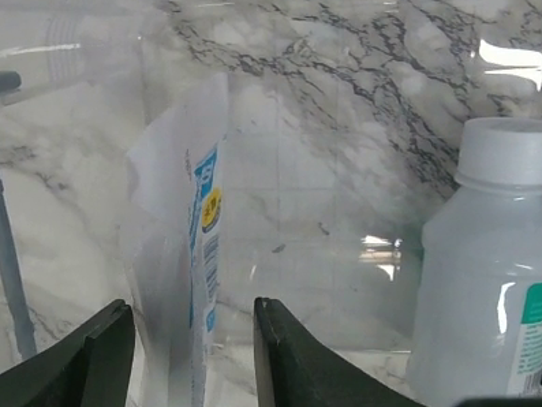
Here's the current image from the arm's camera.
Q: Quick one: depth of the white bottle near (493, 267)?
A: About 16.9 centimetres
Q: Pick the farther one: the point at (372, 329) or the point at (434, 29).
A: The point at (372, 329)
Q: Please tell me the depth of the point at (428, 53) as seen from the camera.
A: About 19.3 centimetres
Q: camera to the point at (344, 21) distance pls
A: About 19.2 centimetres
